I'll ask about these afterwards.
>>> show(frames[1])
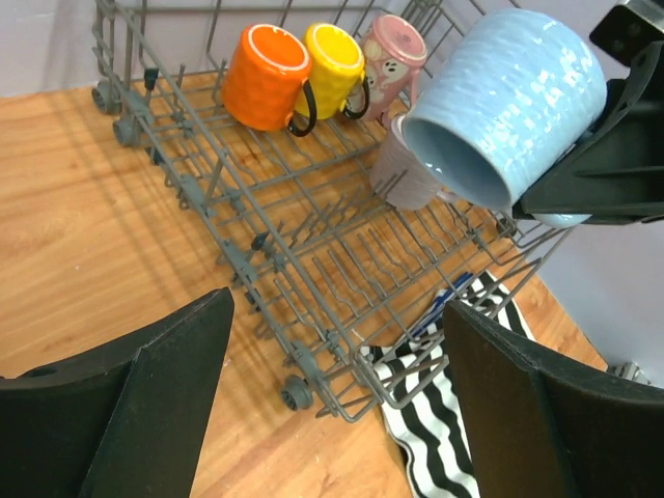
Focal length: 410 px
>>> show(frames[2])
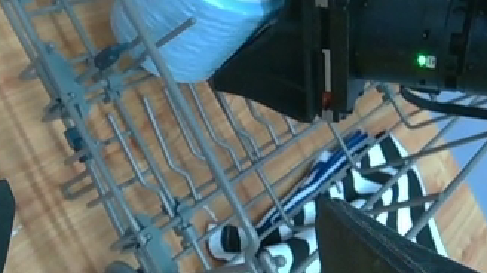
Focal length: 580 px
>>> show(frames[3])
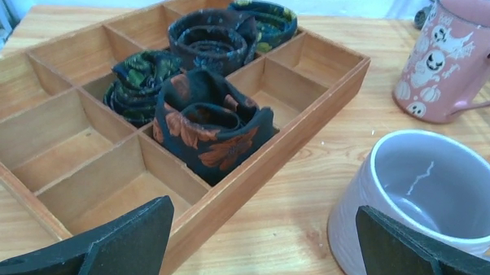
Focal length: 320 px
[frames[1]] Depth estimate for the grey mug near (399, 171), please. It's 49.1 cm away.
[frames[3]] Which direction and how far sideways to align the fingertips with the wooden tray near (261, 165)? That's 0.4 cm to the left.
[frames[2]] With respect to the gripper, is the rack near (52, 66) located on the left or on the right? Confirmed: left.
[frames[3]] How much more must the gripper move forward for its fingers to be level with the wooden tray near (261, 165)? That'd be 8.6 cm.
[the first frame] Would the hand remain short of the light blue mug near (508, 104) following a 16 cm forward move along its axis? no
